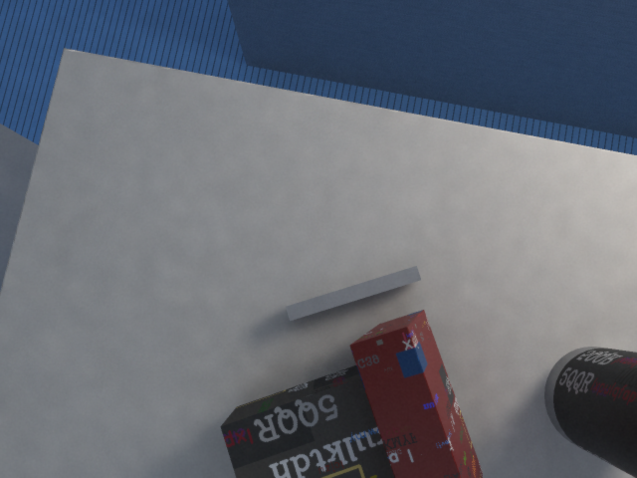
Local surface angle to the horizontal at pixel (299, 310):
0°
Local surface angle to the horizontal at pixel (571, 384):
90°
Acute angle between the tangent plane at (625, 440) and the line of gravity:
0°
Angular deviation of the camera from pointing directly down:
7°
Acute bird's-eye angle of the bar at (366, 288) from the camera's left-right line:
17°
